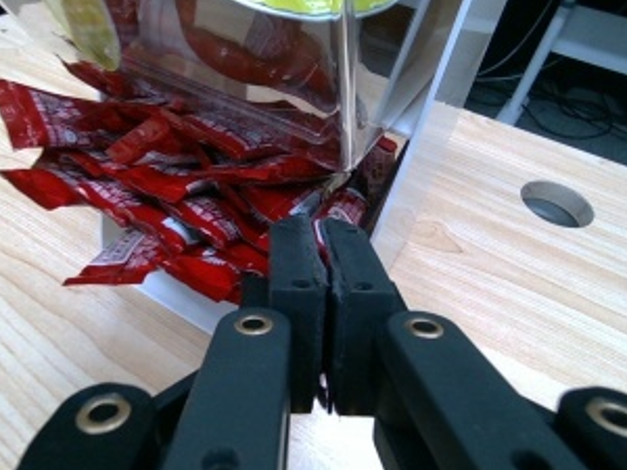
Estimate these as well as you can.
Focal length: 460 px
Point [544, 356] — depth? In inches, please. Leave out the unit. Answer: 9.7
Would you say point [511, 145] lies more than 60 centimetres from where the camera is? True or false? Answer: false
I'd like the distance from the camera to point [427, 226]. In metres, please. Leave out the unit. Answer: 0.305
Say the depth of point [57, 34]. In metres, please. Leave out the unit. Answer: 0.135
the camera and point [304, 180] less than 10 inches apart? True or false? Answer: true
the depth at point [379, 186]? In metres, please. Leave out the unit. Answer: 0.159
